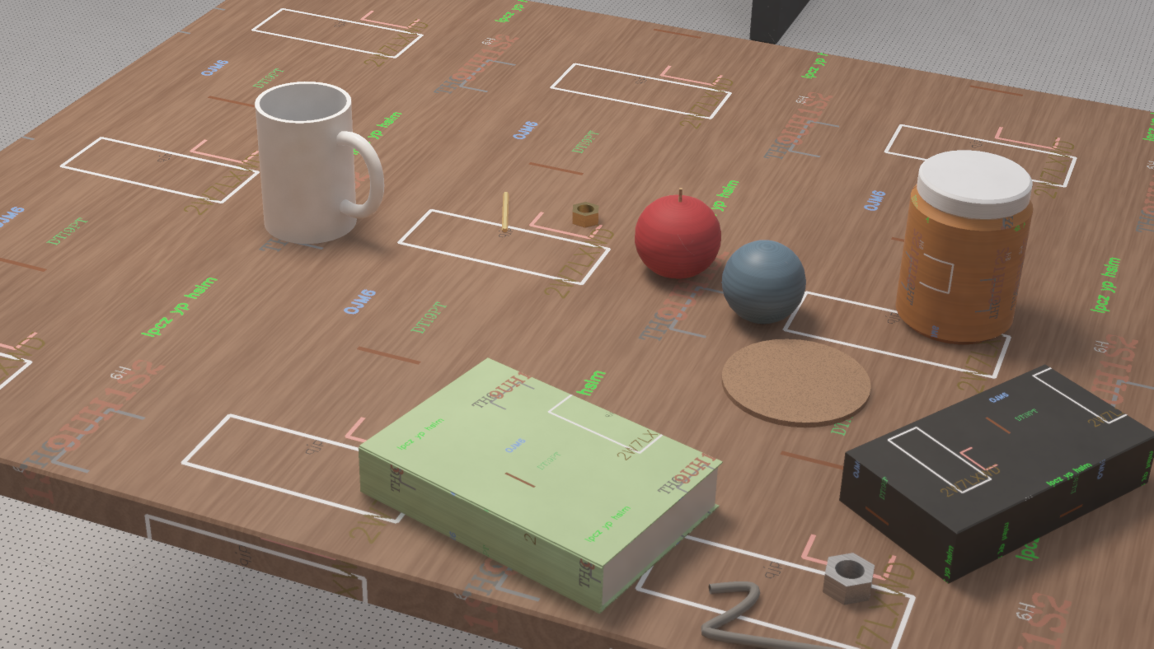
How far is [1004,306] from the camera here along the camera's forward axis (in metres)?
1.215

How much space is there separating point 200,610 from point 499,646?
1.036 feet

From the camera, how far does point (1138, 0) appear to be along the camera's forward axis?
3.385m

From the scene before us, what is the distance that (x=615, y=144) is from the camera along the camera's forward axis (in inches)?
57.76

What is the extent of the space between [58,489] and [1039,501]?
1.882 ft

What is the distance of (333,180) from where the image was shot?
130.2cm

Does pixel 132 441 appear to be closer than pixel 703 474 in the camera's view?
No

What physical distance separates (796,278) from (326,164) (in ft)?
1.123

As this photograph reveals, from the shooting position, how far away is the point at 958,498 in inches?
40.31

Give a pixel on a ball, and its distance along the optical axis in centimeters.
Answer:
(763, 282), 120.7 centimeters

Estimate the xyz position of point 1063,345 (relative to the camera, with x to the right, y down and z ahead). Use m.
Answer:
(0.328, 0.014, 1.230)

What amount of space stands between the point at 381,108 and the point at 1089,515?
702 mm

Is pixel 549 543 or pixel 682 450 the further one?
pixel 682 450

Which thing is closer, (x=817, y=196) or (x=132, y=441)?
(x=132, y=441)

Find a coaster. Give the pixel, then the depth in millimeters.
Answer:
[795,383], 1177 millimeters

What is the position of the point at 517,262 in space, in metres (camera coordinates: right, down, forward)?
(-0.043, -0.045, 1.306)

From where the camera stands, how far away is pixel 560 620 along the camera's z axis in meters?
0.986

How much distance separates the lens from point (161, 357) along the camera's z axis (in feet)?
3.907

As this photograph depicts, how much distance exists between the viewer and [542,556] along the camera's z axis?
0.999m
